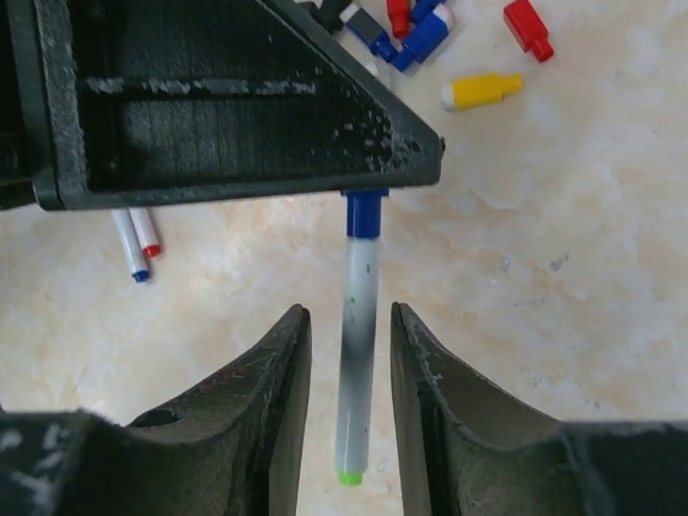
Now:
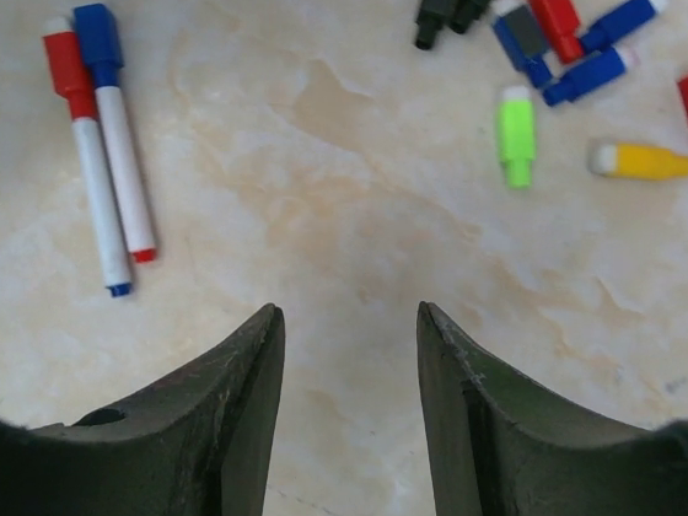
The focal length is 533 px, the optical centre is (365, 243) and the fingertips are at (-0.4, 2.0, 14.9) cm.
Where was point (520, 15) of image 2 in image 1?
[359, 15]
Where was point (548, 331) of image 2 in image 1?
[437, 240]
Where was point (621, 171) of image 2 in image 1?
[462, 103]
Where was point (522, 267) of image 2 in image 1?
[408, 197]
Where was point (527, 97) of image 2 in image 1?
[382, 71]
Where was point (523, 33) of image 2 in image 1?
[364, 27]
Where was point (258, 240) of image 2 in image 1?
[220, 224]
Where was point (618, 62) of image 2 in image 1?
[439, 21]
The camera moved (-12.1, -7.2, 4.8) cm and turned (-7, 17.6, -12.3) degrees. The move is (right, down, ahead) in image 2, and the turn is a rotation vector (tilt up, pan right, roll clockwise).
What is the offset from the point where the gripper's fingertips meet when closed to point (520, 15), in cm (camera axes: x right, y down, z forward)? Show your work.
In image 1: (359, 15)
Lens distortion: small
With the camera's turn undone = (359, 15) rotated by (7, -17.6, 12.3) degrees = (248, -92)
Shift in x = 248 - 520 = -272 px
Pixels from centre = 248 - 365 = -117 px
Depth = (focal length * move right - pixels from centre * move ahead) / shift = (533 * (-12.1) - (-117) * 4.8) / (-272) = (-6449.3 - (-561.6)) / (-272) = -5887.7 / (-272) = 21.6 cm
Right of the camera = (x - centre x) * depth / focal length = (520 - 365) * 21.6 / 533 = 6.3 cm
Down from the camera = (y - centre y) * depth / focal length = (15 - 243) * 21.6 / 533 = -9.2 cm
Offset = (right, down, depth) - fingertips = (6.3, -9.2, 21.6) - (-0.4, 2.0, 14.9) = (6.7, -11.2, 6.7) cm
Between the fingers? no
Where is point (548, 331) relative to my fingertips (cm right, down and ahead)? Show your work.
In image 1: (437, 240)
Lens distortion: small
With the camera's turn undone = (437, 240) rotated by (7, -17.6, 12.3) degrees = (279, 172)
Shift in x = 279 - 548 = -269 px
Pixels from centre = 279 - 365 = -86 px
Depth = (focal length * move right - pixels from centre * move ahead) / shift = (533 * (-12.1) - (-86) * 4.8) / (-269) = (-6449.3 - (-412.8)) / (-269) = -6036.5 / (-269) = 22.4 cm
Right of the camera = (x - centre x) * depth / focal length = (548 - 365) * 22.4 / 533 = 7.7 cm
Down from the camera = (y - centre y) * depth / focal length = (331 - 243) * 22.4 / 533 = 3.7 cm
Offset = (right, down, depth) - fingertips = (7.7, 3.7, 22.4) - (-0.4, 2.0, 14.9) = (8.1, 1.7, 7.5) cm
Between the fingers? no
